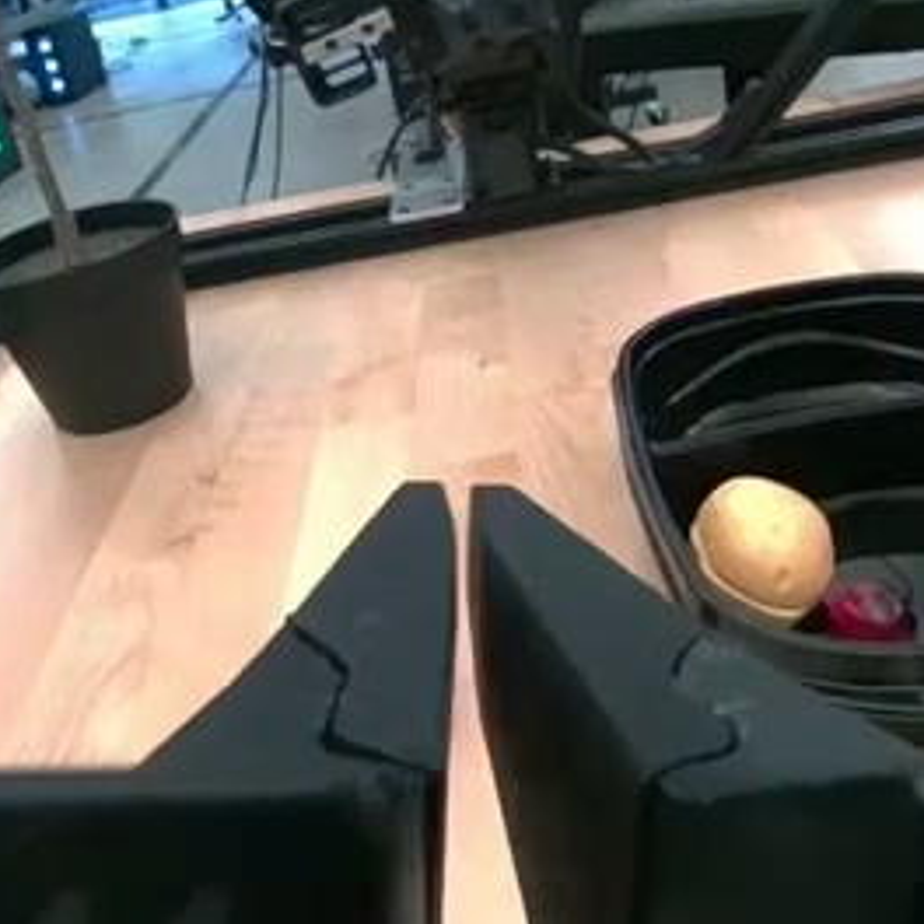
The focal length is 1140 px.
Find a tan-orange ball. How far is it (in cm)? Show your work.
Pixel: (761, 533)
Opposite edges: (698, 512), (826, 576)
Size in pixels = √((826 − 698)² + (576 − 512)²) = 143 px
Physical size ≈ 4.3 cm
Depth = focal length × physical size / size in pixels = 1140 × 4.3 / 143 = 34.3 cm
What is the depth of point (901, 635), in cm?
32.2
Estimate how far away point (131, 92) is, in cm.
527.7
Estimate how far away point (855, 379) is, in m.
0.46
